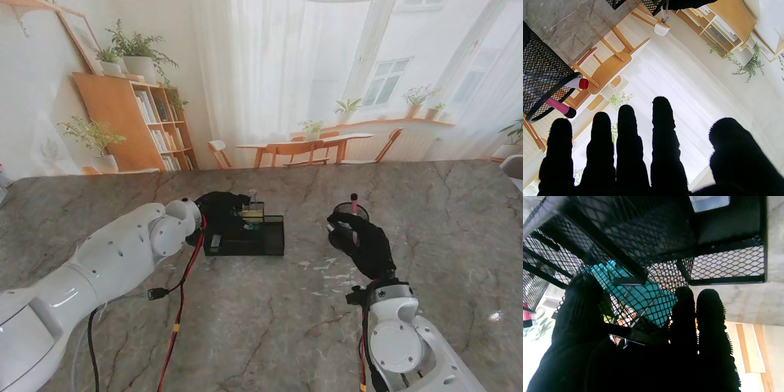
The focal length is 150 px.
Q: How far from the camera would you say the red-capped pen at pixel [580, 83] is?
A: Approximately 6.9 inches.
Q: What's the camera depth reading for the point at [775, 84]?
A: Approximately 23.9 inches.
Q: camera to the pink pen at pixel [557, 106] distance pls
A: Approximately 8.0 inches.
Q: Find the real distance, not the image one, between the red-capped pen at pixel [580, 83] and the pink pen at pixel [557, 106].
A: Approximately 2.6 inches.
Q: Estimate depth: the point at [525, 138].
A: Approximately 16.2 inches.
